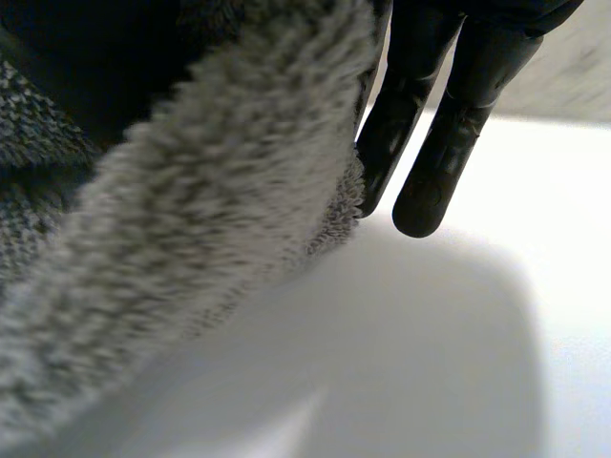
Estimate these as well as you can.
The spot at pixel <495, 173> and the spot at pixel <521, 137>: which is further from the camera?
It's the spot at pixel <521, 137>.
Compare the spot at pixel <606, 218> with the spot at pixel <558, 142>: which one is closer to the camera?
the spot at pixel <606, 218>
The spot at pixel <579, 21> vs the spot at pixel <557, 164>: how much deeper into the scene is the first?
It's 14.2 cm deeper.
